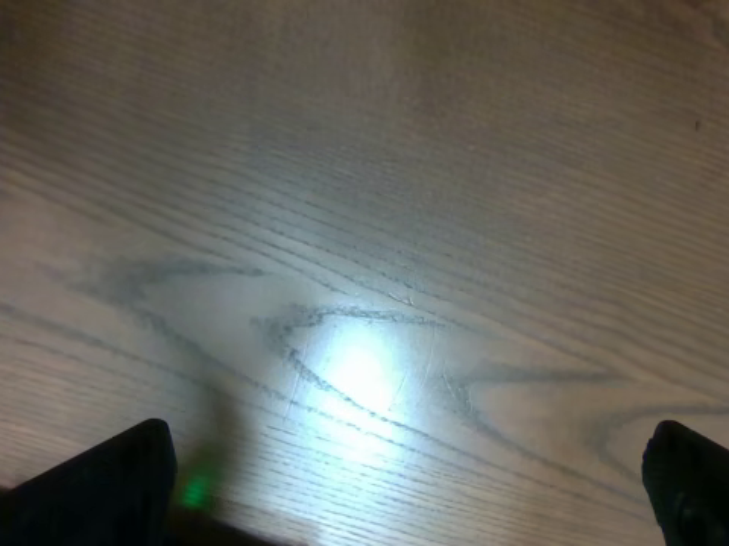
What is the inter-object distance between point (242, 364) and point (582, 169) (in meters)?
0.22

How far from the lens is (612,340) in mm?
278

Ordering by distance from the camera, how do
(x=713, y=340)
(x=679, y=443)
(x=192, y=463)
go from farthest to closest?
(x=192, y=463), (x=713, y=340), (x=679, y=443)

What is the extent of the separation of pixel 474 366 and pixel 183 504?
0.703ft

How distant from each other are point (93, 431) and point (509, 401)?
0.850 feet

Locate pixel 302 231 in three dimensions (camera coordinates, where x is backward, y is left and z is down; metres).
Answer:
(-0.270, 0.032, -0.022)

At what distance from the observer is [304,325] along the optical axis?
0.29 m

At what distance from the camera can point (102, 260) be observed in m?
0.28

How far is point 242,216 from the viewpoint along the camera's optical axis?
270mm

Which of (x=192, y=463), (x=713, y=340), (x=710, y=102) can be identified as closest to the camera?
(x=710, y=102)

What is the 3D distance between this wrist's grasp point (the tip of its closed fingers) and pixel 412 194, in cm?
18.2

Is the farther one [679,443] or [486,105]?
[486,105]

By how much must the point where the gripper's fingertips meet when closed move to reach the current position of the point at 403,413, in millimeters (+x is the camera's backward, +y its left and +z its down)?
(-207, -17, 52)

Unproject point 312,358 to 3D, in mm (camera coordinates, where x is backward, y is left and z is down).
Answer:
(-294, 30, 51)

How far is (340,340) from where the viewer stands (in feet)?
0.95

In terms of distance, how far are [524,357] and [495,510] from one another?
0.378ft

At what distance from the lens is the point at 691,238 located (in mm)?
256

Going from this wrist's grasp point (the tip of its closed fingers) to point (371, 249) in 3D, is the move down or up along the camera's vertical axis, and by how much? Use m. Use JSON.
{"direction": "up", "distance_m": 0.047}

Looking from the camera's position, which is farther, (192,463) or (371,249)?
(192,463)

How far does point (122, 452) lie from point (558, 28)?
246 millimetres

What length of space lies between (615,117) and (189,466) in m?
0.33

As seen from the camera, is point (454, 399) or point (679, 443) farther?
point (454, 399)

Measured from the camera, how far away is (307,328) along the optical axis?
288mm

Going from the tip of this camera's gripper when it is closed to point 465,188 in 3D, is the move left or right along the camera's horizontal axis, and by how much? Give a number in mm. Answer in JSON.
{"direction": "right", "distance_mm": 46}

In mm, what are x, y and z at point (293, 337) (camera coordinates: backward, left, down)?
(-290, 40, 37)

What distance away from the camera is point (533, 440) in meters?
0.30

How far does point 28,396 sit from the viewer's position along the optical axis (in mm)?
315
